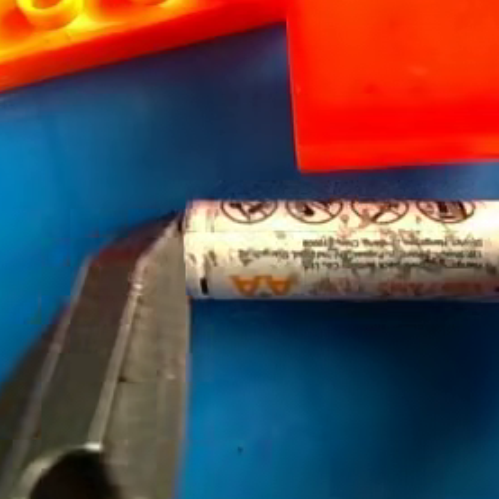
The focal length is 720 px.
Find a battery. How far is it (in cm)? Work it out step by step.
Pixel: (362, 249)
Edges: (363, 200), (363, 299)
Apparent size = 299 − 200 = 99 px
Physical size ≈ 1.3 cm
Distance from the camera = focal length × physical size ÷ apparent size = 720 × 1.3 ÷ 99 = 9.5 cm
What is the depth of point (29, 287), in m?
0.10
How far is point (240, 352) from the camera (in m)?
0.10
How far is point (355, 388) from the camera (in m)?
0.09
